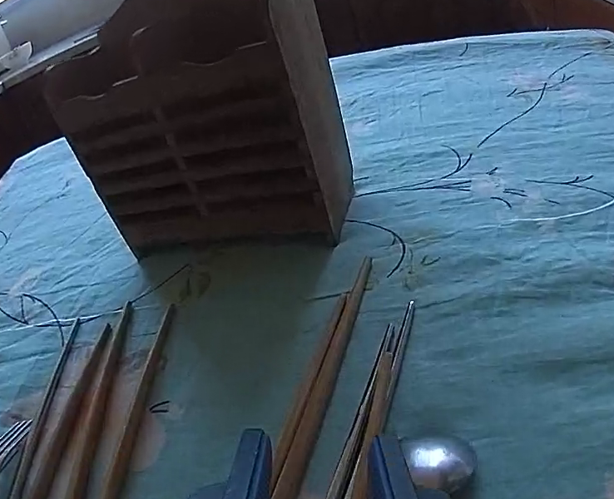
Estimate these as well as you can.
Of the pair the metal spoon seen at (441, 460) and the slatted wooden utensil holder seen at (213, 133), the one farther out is the slatted wooden utensil holder.
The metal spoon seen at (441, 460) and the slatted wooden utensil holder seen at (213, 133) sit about 17.8 centimetres from each other.
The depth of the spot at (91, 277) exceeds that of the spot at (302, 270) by 5.5 centimetres.
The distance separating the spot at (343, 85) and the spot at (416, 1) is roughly 82.4 centimetres.
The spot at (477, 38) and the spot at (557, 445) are 43.9 centimetres apart.
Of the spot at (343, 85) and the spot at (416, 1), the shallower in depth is the spot at (343, 85).
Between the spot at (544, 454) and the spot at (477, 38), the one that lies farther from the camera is the spot at (477, 38).
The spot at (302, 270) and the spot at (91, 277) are 14.8 centimetres apart.
